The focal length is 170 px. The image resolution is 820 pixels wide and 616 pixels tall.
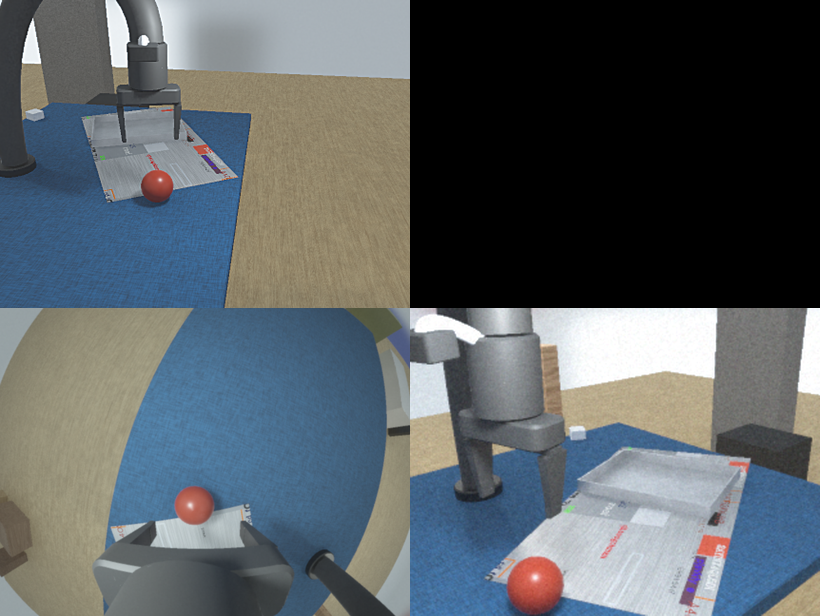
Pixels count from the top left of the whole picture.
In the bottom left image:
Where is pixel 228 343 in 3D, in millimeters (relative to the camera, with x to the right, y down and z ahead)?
(51, -266, 303)

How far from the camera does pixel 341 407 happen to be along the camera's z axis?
1.016ft

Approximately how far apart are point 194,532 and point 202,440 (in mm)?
180

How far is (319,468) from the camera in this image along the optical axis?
310mm

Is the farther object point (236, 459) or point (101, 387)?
point (101, 387)

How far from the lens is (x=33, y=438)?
3.777 ft

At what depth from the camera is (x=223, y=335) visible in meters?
0.302

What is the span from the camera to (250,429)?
0.306m

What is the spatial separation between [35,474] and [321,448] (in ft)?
7.681

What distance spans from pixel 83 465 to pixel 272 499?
147.1cm

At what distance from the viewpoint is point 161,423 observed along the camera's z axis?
0.303 m

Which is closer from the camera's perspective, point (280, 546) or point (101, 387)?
point (280, 546)

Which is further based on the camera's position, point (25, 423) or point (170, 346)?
point (25, 423)

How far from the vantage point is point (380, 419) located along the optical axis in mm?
314

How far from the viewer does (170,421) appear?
303 millimetres

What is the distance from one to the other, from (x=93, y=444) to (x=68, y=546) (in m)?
1.167

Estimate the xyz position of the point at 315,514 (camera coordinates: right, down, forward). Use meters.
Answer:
(0.256, 0.120, 0.311)
